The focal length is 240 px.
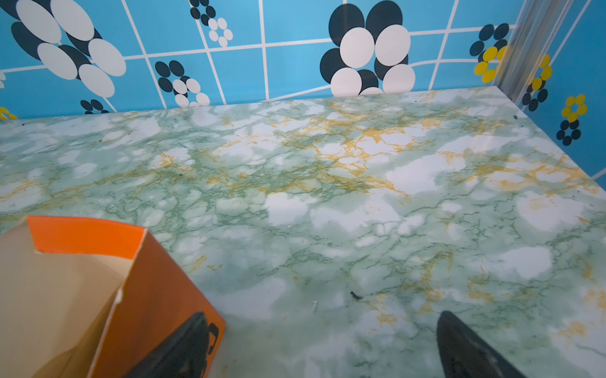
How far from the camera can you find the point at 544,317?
0.144 m

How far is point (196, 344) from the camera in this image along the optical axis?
0.087 meters

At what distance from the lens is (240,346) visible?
16.5 cm

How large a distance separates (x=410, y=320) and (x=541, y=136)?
27.5cm

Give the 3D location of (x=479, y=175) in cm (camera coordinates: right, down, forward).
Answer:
(18.6, -1.3, 23.3)

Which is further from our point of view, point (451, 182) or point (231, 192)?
point (231, 192)

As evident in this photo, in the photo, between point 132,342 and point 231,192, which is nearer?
point 132,342

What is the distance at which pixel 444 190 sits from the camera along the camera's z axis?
0.744ft

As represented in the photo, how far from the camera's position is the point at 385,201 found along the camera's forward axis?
22.9cm

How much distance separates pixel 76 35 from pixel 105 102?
0.347ft

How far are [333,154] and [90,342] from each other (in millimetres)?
246

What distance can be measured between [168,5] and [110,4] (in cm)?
8.9

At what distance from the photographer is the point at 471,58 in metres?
0.362

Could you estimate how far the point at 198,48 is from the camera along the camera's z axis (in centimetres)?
40.5

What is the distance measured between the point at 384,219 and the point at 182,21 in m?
0.414

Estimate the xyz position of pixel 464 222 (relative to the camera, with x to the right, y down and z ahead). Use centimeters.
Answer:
(14.7, 2.8, 20.1)

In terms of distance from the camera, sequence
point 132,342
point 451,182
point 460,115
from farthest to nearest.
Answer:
1. point 460,115
2. point 451,182
3. point 132,342

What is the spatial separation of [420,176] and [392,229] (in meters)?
0.075

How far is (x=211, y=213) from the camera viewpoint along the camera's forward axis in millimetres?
253

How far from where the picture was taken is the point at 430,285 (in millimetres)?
170

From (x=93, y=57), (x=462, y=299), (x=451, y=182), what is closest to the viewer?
(x=462, y=299)

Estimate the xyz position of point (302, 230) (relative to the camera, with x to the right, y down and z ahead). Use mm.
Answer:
(1, 37, 221)
